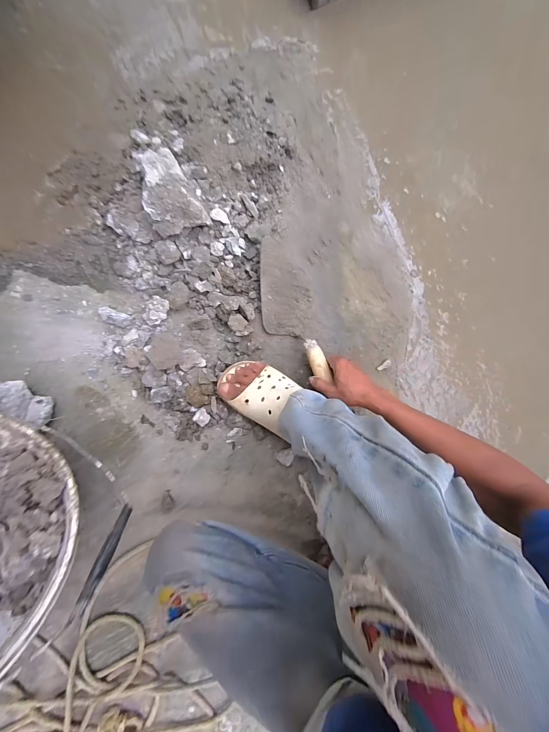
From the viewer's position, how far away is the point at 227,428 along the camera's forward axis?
59.7cm

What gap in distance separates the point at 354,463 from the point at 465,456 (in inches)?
9.29

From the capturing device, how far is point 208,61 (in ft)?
2.01

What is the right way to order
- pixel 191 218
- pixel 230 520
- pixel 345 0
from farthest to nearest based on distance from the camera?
pixel 345 0 > pixel 230 520 > pixel 191 218

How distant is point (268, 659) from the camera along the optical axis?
1.034 feet

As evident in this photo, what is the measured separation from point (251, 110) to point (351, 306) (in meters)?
0.47

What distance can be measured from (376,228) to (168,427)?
60.8 cm

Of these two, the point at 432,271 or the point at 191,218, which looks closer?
the point at 191,218

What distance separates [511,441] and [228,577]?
0.64 m

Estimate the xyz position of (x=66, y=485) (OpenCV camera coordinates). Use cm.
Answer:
(-25.4, 14.6, 35.4)

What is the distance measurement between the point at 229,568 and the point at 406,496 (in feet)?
0.99

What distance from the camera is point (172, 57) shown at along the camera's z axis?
612 millimetres

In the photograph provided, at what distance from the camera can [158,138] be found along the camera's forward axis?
1.887ft

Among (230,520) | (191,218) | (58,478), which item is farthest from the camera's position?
(230,520)

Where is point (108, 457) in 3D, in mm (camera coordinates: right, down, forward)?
(-328, 180, 574)

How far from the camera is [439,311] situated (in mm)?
634

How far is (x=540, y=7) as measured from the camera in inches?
27.65

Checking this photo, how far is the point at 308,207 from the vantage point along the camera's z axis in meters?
0.62

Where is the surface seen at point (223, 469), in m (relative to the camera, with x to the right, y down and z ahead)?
(-0.104, 0.211, 0.590)

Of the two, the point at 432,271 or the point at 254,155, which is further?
the point at 432,271

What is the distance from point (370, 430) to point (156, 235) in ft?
1.71

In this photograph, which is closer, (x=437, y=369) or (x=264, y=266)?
(x=264, y=266)

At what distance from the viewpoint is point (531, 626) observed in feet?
0.41
